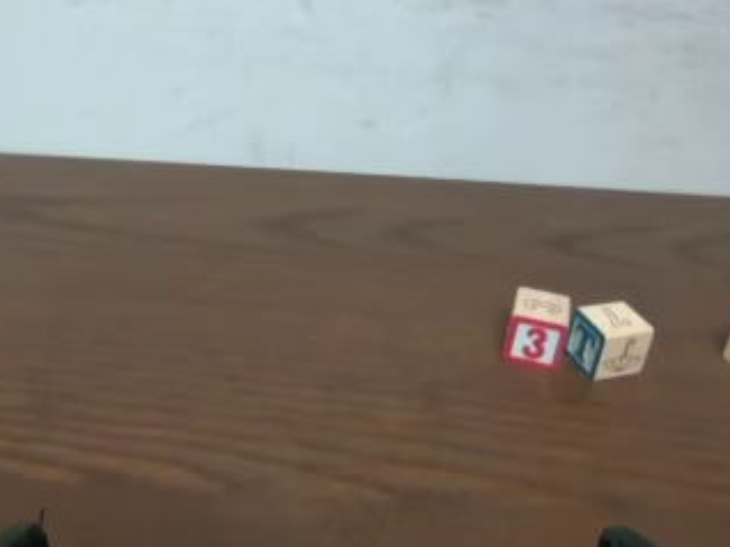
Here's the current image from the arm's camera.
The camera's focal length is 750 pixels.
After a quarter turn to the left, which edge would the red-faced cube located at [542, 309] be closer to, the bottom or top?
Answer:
top
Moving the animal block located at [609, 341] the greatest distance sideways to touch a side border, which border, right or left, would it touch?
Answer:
left
